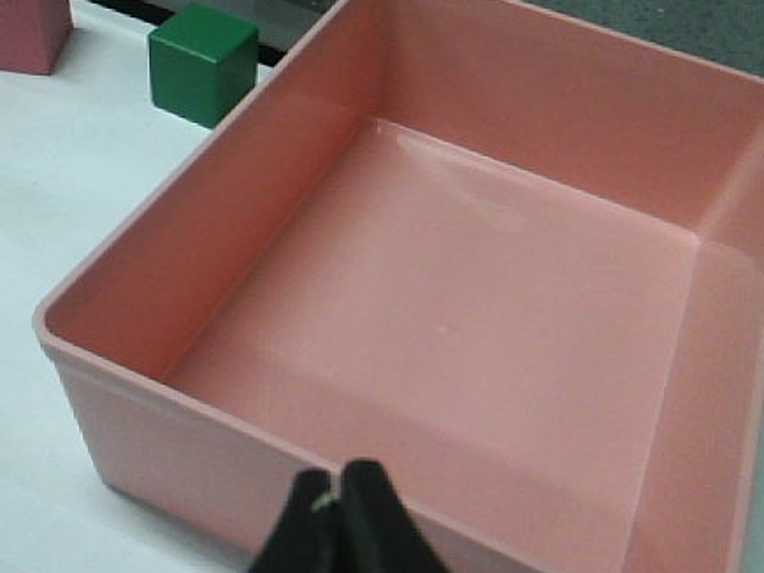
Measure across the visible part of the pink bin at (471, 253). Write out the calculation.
Physical size ≈ 23.5 cm
Edge pixels: (178, 172), (757, 422)
Size in pixels = sqrt((757 - 178)^2 + (422 - 172)^2) = 631 px
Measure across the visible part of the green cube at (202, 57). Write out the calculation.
Physical size ≈ 6.6 cm
Edge pixels: (181, 115), (219, 11)
Size in pixels = sqrt((219 - 181)^2 + (115 - 11)^2) = 111 px
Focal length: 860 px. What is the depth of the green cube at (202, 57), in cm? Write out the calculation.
Depth = focal length * physical size / size in pixels = 860 * 6.6 / 111 = 51.1 cm
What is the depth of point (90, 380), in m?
0.29
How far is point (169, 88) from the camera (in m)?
0.53
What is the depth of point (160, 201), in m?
0.34
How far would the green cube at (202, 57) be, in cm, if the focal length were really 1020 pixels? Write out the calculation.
Depth = focal length * physical size / size in pixels = 1020 * 6.6 / 111 = 60.6 cm
